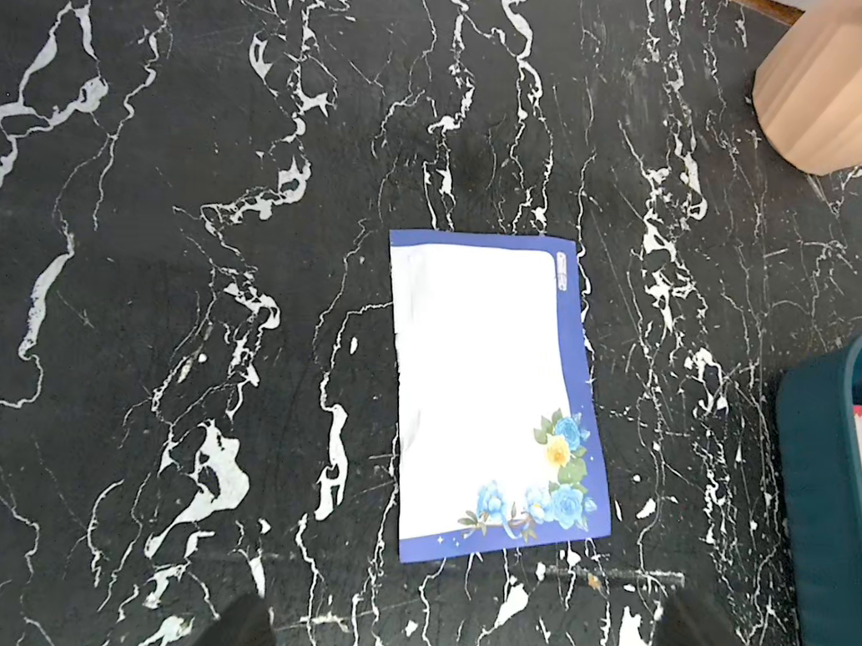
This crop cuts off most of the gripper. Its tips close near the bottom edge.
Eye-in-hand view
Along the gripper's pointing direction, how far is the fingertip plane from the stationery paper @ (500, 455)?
17.4 cm or so.
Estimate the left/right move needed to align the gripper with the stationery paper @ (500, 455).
About 1.7 cm to the right.
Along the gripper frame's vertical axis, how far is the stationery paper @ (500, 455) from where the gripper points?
Move 11.5 cm down.
